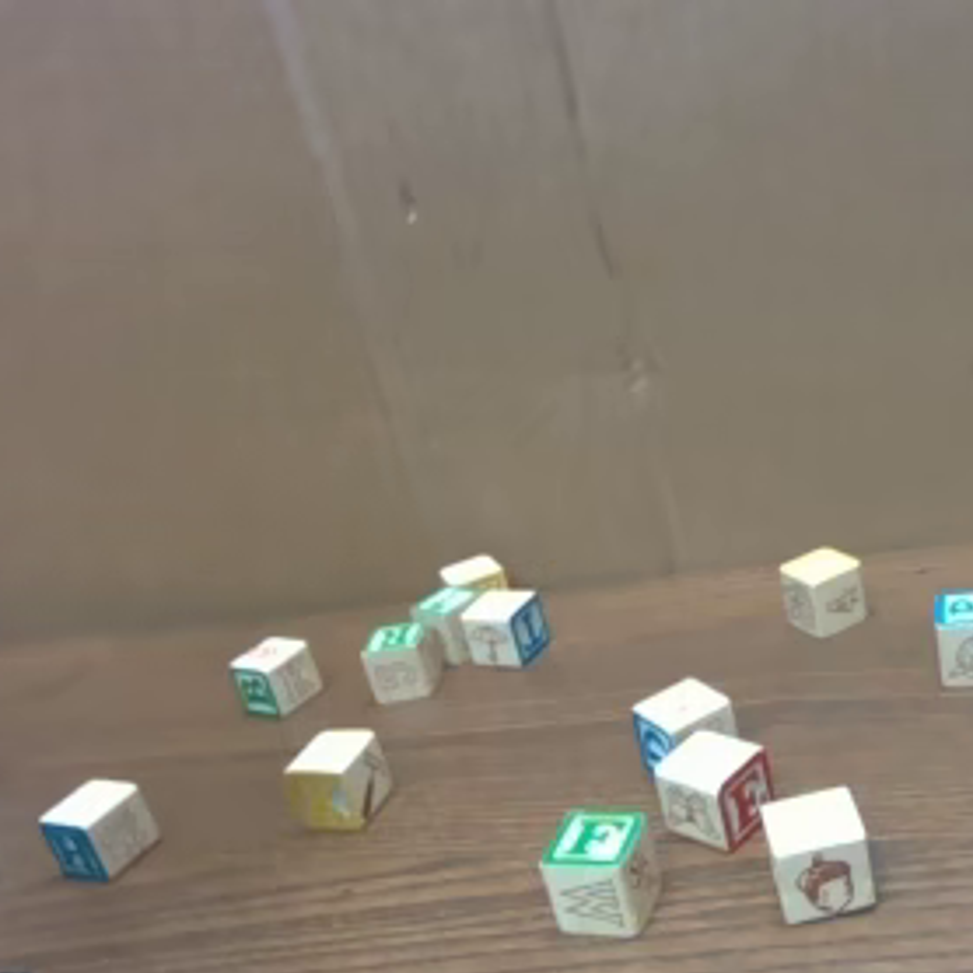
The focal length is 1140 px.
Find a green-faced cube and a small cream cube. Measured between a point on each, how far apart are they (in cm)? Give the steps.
Green-faced cube: at (400, 649), depth ≈ 57.0 cm
Small cream cube: at (820, 579), depth ≈ 54.1 cm
Offset in the image plane ≈ 20.9 cm
Depth offset = 57.0 - 54.1 = 2.9 cm
Distance = √(offset in the image plane² + depth offset²) = √(20.9² + 2.9²) = 21.1 cm
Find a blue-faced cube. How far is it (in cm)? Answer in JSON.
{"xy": [967, 610], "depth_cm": 47.9}
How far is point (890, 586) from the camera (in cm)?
58.6
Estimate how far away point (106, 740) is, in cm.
61.2
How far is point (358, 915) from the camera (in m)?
0.428
